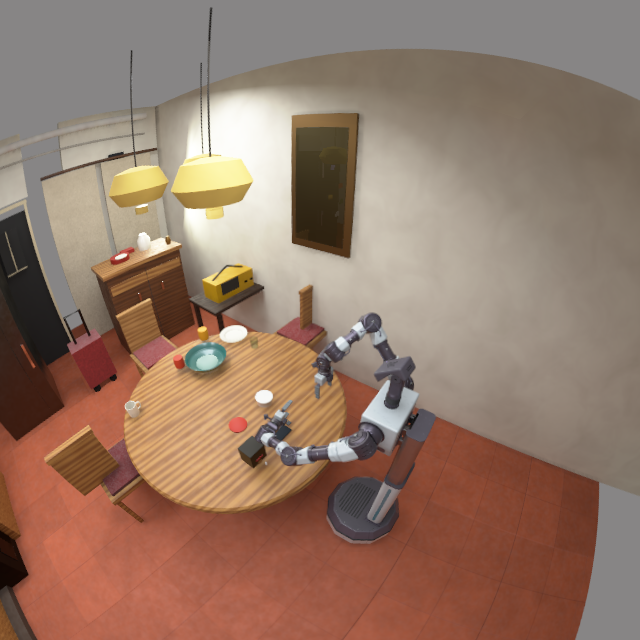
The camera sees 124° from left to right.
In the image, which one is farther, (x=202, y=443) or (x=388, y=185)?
(x=388, y=185)

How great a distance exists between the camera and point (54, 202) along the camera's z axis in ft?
8.039

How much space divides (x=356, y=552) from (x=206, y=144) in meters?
4.322

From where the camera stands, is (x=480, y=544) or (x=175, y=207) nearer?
(x=480, y=544)

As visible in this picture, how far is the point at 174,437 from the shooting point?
171.2 cm

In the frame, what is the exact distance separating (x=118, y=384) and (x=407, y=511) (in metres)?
3.410

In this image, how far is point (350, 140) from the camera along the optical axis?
2018mm

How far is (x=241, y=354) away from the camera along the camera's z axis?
2.450 meters

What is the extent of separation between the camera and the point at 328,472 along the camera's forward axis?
2325 millimetres

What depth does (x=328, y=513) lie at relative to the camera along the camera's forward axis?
1.842 m

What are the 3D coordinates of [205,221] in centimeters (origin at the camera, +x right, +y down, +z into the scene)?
(-151.5, -130.3, 358.1)

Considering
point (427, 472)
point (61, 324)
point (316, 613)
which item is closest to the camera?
point (316, 613)

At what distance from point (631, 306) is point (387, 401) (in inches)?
78.07

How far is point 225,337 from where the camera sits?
8.600 feet

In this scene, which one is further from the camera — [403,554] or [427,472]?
[427,472]

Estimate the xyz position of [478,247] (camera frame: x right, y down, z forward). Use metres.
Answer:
(1.142, -0.522, 1.886)

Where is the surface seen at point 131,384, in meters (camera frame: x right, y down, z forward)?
(-2.264, 0.775, 3.013)

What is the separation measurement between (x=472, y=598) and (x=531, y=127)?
328.3cm

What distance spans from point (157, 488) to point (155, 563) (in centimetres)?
89.6

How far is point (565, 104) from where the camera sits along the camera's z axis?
1.032 m

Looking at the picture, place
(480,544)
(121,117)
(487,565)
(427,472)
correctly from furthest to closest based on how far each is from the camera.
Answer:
(121,117), (427,472), (480,544), (487,565)

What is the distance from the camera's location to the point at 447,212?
190.7cm

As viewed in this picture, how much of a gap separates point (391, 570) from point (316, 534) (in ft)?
2.110
